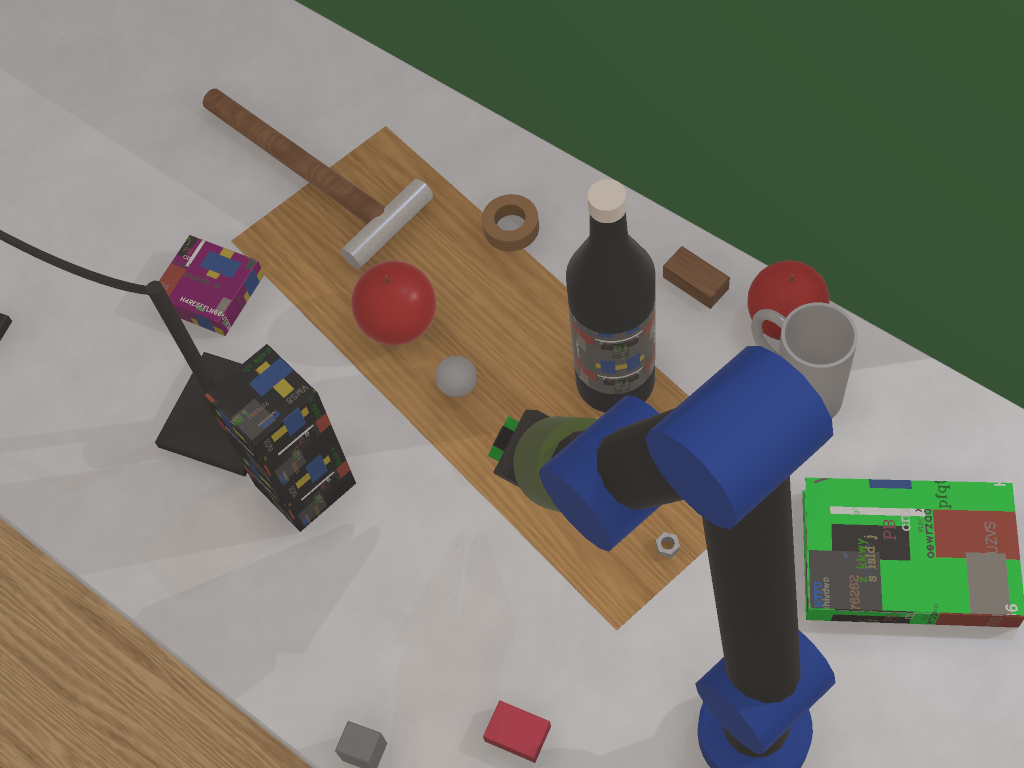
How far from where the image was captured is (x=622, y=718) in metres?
1.26

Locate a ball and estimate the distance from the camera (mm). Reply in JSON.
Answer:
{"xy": [456, 376], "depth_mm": 1387}

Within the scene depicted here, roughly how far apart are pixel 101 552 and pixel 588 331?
0.50m

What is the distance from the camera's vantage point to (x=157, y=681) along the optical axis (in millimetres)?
2151

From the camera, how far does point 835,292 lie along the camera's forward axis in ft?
6.49

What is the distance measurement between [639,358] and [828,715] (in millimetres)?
347

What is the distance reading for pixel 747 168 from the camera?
1887mm

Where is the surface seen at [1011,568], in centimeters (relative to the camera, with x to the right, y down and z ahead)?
(42.8, 15.8, 126.3)

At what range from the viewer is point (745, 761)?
1198 millimetres

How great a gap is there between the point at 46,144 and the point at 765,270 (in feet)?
2.61

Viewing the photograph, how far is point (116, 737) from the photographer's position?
2.12 m

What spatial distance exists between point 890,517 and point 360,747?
49.9 cm

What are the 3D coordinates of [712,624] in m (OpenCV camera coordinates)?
(0.176, 0.211, 1.292)

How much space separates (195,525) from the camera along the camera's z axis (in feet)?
4.52

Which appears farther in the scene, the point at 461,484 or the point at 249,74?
the point at 249,74

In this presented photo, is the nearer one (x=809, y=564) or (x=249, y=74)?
(x=809, y=564)

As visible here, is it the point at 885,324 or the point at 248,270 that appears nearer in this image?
the point at 248,270

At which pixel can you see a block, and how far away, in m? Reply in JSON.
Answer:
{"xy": [696, 277], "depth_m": 1.433}

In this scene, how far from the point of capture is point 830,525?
4.250ft
